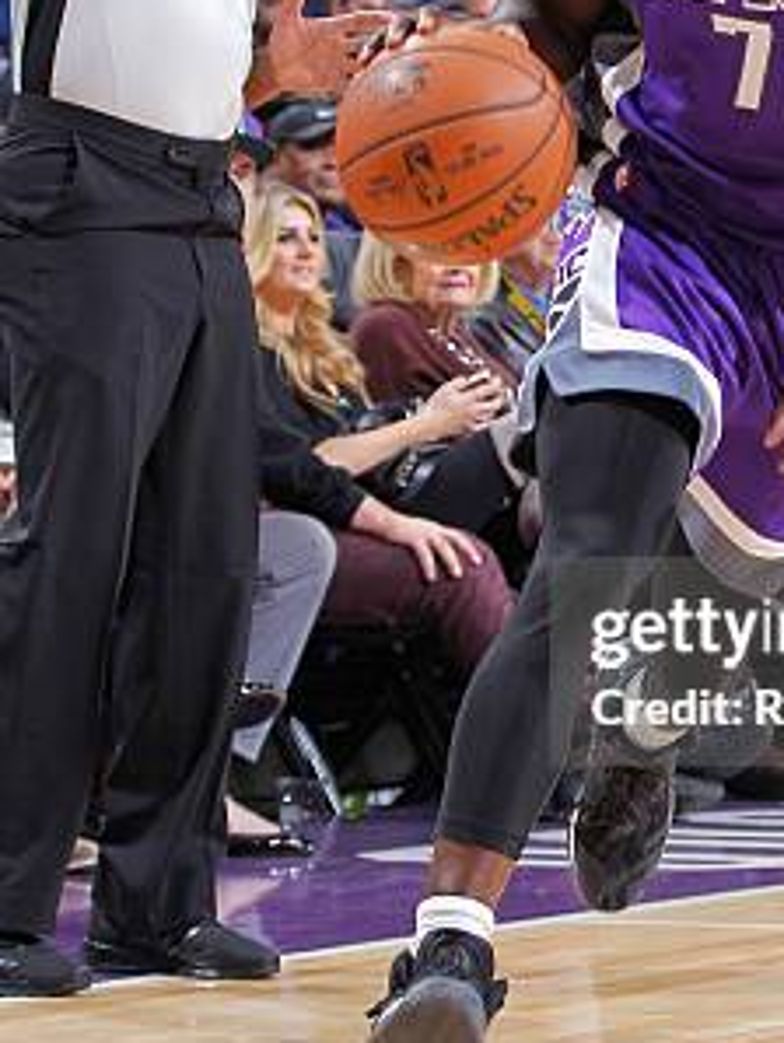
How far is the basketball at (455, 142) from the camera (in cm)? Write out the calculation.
Opposite edges: (334, 147), (577, 145)
Real size ≈ 29.4 cm
Size in the image = √((577 - 334)² + (147 - 145)²) = 243 px
Focal length ≈ 3640 px
Depth = focal length × real size / size in the image = 3640 × 29.4 / 243 = 440.4 cm
